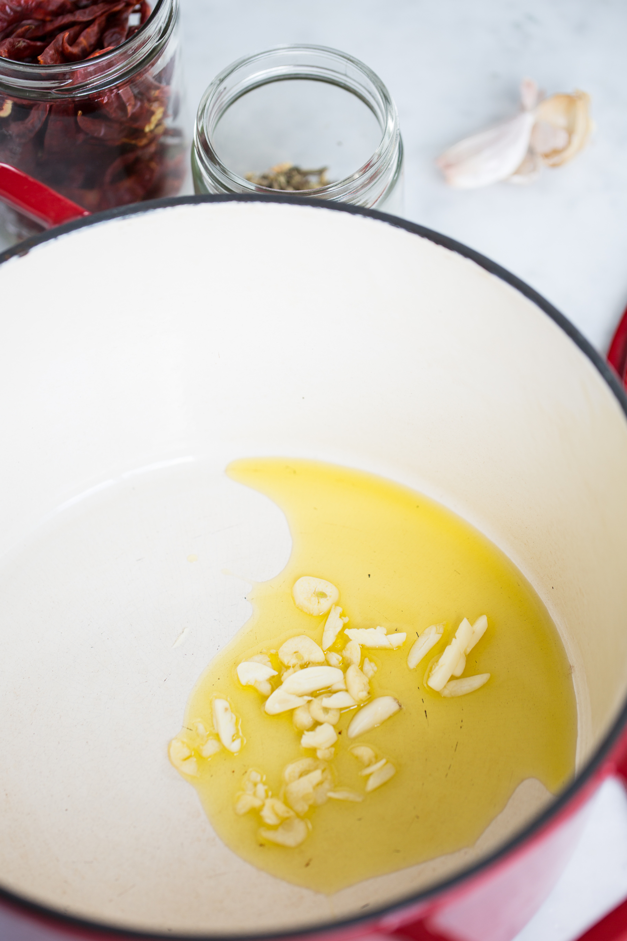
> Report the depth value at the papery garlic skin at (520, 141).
17.2 inches
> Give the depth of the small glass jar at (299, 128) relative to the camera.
17.8 inches
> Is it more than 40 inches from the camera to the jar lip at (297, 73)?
no
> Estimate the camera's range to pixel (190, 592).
15.0 inches
